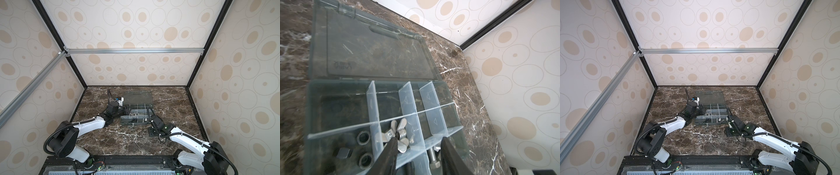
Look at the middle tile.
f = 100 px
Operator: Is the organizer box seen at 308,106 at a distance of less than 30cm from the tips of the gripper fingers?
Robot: Yes.
